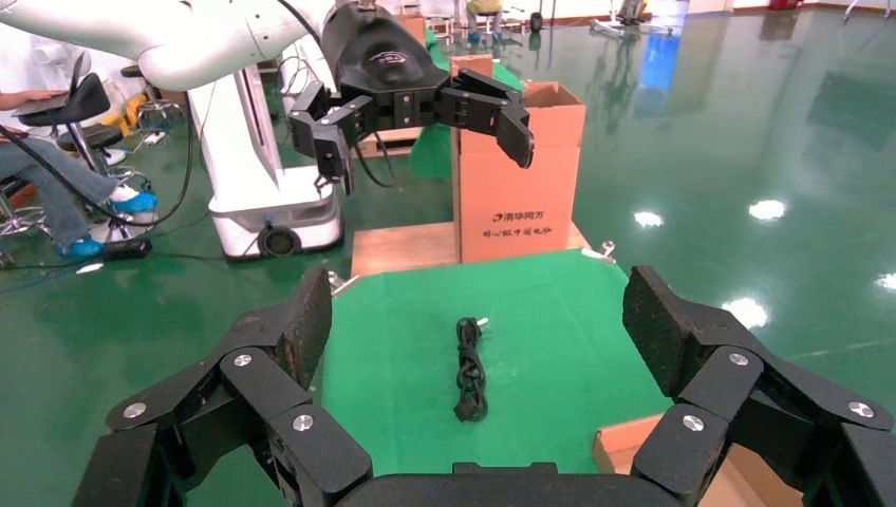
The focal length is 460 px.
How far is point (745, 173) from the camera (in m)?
2.695
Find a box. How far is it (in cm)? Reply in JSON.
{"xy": [511, 200], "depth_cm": 158.3}
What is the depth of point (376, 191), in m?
2.786
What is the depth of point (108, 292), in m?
2.110
